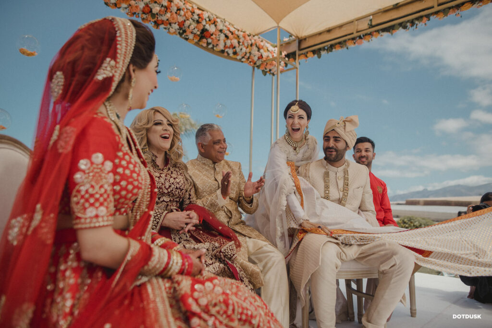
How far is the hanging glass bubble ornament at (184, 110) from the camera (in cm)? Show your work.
Edges: (184, 103), (184, 118)
Physical size: about 26.5 cm
Size in pixels = 118 - 103 = 15 px
Focal length: about 320 px
Distance from the camera = focal length * physical size / size in pixels = 320 * 26.5 / 15 = 565.3 cm
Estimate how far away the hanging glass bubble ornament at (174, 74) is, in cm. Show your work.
Edges: (174, 66), (174, 81)
Physical size: about 25.5 cm
Size in pixels = 81 - 66 = 15 px
Distance from the camera = focal length * physical size / size in pixels = 320 * 25.5 / 15 = 544.0 cm
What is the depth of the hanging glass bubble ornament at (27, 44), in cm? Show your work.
Edges: (28, 34), (28, 57)
Physical size: about 30.0 cm
Size in pixels = 57 - 34 = 23 px
Distance from the camera = focal length * physical size / size in pixels = 320 * 30.0 / 23 = 417.4 cm
